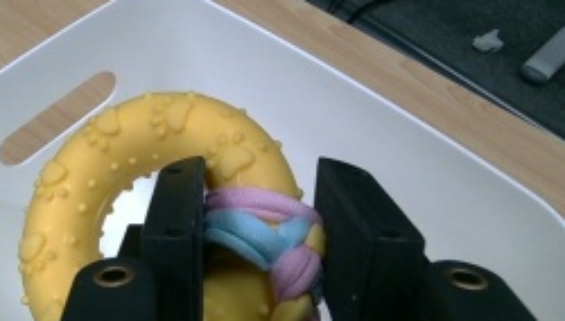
depth from camera for the surface at x=543, y=125
Answer in millimetres. A rough figure will do. Answer in JSON.
=> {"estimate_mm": 1240}
Estimate the extra distance from the camera to the surface at x=428, y=30 compared with the surface at x=532, y=288. Answer in millimetres. A rough figure will do. Answer in JSON.
=> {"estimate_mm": 1178}
Need the closer of the surface at x=288, y=245 and the surface at x=335, y=32 to the camera. Answer in JSON.
=> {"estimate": "surface at x=288, y=245"}
I'm wondering how far the surface at x=222, y=166 is from the surface at x=335, y=32. Answer in millimetres. A rough figure will do. Answer in JSON.
=> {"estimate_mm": 399}
Find the distance between the surface at x=114, y=10 and the camera. Answer in millimetres. A rough figure will do. Answer in JSON.
=> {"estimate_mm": 263}
Give the 3D distance separating the surface at x=114, y=10 and the surface at x=428, y=30. Answer in millimetres. A rough figure will do. Answer in JSON.
=> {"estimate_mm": 1260}
How far is the surface at x=532, y=288 to the surface at x=288, y=245 in millimetres? A rough figure will do. Answer in JSON.
=> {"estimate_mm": 170}
